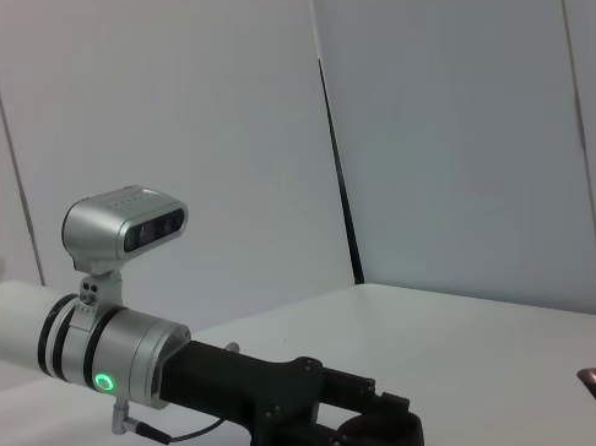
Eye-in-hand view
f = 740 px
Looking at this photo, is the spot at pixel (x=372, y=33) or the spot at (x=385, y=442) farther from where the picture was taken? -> The spot at pixel (x=372, y=33).
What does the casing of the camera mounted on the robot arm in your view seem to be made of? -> Metal or metallic-finished plastic
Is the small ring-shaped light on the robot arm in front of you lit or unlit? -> Lit
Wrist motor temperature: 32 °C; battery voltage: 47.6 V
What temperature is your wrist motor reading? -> Your wrist motor is reading 32 °C.
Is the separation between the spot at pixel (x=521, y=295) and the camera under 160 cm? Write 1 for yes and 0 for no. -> 1
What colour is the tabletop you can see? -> White
